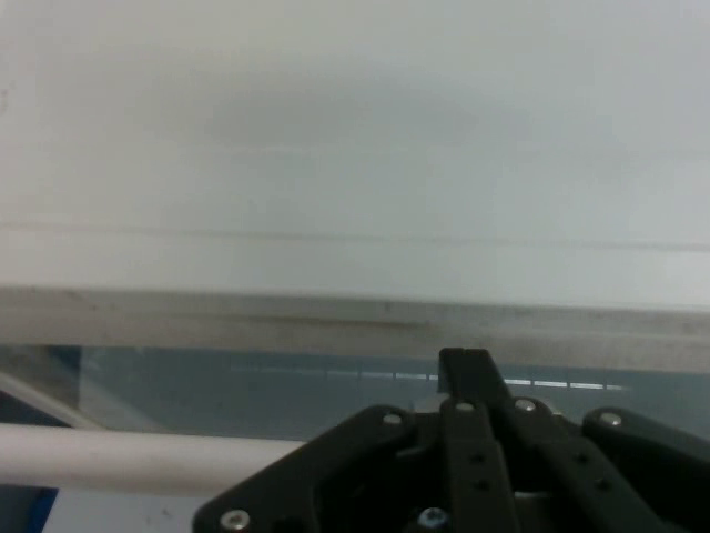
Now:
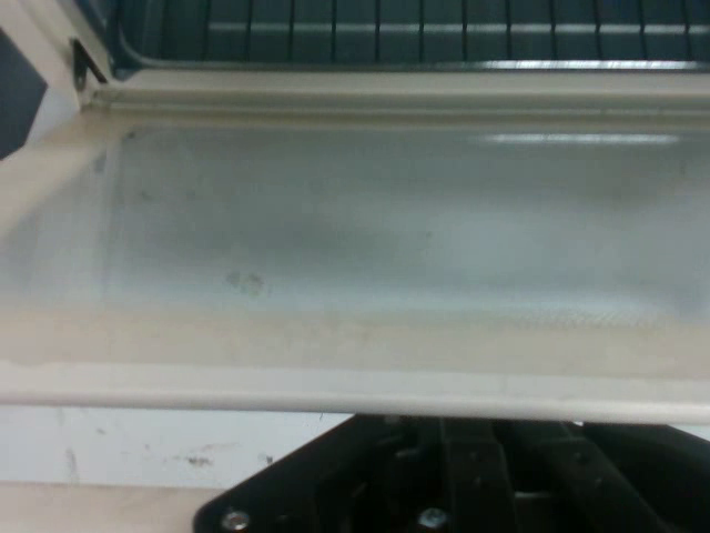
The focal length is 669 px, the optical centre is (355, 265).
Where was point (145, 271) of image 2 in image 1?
out of view
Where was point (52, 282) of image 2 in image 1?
out of view
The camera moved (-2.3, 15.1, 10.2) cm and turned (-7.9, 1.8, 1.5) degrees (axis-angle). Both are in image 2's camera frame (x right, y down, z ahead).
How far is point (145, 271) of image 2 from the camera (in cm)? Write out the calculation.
Same point in image 1: out of view, so can't triangulate
Estimated depth ≈ 36.8 cm
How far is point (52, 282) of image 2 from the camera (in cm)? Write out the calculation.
Same point in image 1: out of view, so can't triangulate
Estimated depth ≈ 36.9 cm
